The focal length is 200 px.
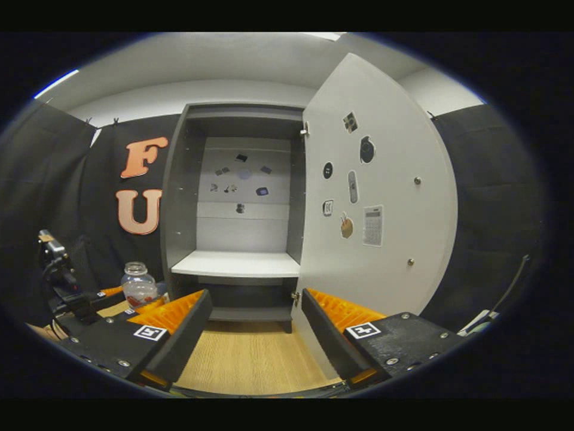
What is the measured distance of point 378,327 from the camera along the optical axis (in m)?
0.072

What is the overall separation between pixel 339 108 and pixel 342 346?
393 mm

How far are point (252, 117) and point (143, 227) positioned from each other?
2.948ft

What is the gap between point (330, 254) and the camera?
1.164 ft

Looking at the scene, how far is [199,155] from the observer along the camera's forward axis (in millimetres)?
659

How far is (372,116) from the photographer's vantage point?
212 millimetres

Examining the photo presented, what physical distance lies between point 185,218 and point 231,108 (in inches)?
18.26

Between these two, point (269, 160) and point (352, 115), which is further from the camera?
point (269, 160)

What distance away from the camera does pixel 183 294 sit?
57.2 centimetres

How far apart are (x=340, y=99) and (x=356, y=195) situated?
0.217 m

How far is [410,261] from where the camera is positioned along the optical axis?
0.509 ft

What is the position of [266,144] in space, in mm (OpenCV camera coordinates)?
(-83, -364, 803)

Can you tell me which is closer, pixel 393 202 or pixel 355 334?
pixel 355 334

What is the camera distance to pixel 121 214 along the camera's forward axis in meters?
0.825

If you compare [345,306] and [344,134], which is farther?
[344,134]

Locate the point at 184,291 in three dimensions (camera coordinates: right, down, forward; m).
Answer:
(-0.376, 0.328, 0.590)

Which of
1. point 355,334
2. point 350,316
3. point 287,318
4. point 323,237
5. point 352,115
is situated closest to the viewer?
point 355,334

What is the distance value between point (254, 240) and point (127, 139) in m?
1.100

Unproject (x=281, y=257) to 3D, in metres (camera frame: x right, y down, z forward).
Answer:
(-0.016, 0.180, 0.700)

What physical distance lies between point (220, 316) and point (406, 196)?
2.236ft

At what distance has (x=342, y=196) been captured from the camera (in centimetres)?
31.5

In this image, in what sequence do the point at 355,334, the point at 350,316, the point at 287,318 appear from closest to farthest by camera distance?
1. the point at 355,334
2. the point at 350,316
3. the point at 287,318

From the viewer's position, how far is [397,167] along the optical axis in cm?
18.2
